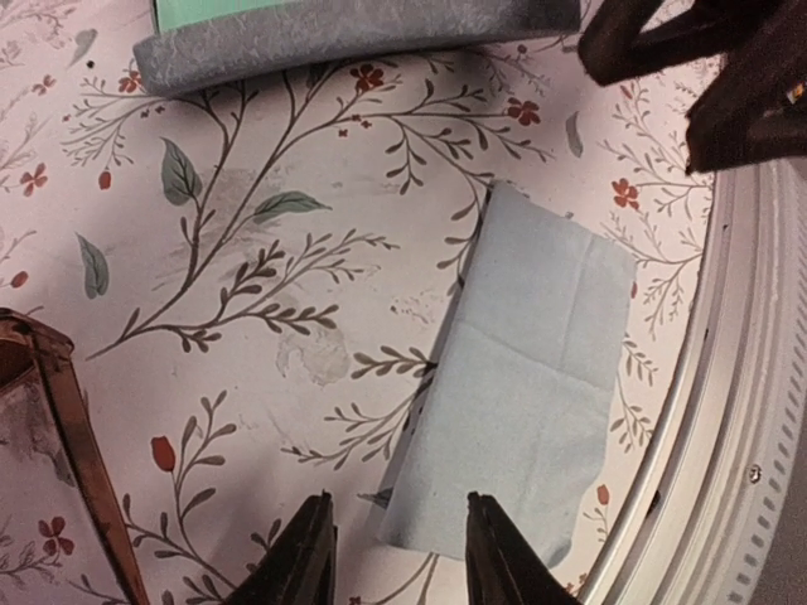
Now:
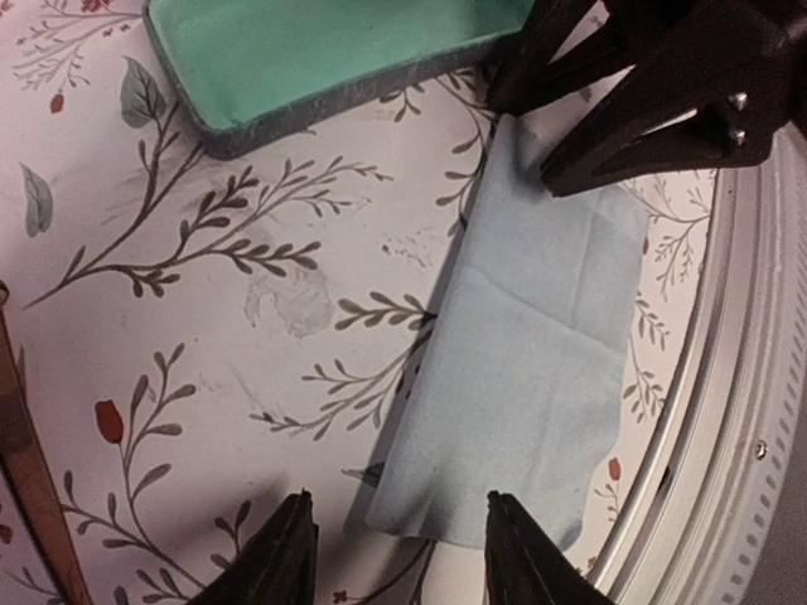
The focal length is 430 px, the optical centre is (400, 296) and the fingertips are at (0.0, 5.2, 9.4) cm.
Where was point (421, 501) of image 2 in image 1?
[424, 520]
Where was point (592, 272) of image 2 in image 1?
[579, 319]
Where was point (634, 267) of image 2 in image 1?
[622, 311]
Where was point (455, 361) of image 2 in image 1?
[453, 403]
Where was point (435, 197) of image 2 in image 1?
[436, 261]
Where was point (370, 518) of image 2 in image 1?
[380, 534]
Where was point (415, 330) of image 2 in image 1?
[419, 378]
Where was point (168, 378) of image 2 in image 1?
[213, 419]
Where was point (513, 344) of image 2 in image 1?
[505, 387]
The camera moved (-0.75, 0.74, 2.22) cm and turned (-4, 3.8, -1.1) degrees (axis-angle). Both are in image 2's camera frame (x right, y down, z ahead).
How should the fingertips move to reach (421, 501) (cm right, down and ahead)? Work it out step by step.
Same point in image 1: (424, 520)
Lens distortion: large, but it has little effect on this depth
Without the rotation = (424, 520) rotated by (4, -3.8, 1.1) degrees = (391, 483)
Shift in x = 391 - 421 = -30 px
Pixels from centre = 391 - 400 = -9 px
Depth = (focal length * move right - pixels from centre * move ahead) / shift = (430 * (-0.75) - (-9) * 2.22) / (-30) = (-322.5 - (-19.98)) / (-30) = -302.52 / (-30) = 10.1 cm
Right of the camera: about 0.6 cm
Down from the camera: about 5.2 cm
Offset = (right, down, depth) - fingertips = (0.6, 5.2, 10.1) - (0.0, 5.2, 9.4) = (0.6, 0.0, 0.7) cm
Is that point where the fingertips would close? maybe
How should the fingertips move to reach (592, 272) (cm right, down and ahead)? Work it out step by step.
Same point in image 1: (579, 319)
Lens distortion: small
Without the rotation = (579, 319) rotated by (4, -3.8, 1.1) degrees = (546, 292)
Shift in x = 546 - 592 = -46 px
Pixels from centre = 546 - 400 = 146 px
Depth = (focal length * move right - pixels from centre * move ahead) / shift = (430 * (-0.75) - 146 * 2.22) / (-46) = (-322.5 - 324.12) / (-46) = -646.62 / (-46) = 14.1 cm
Right of the camera: about 6.7 cm
Down from the camera: about -0.8 cm
Offset = (right, down, depth) - fingertips = (6.7, -0.8, 14.1) - (0.0, 5.2, 9.4) = (6.7, -6.0, 4.7) cm
Is that point where the fingertips would close? no
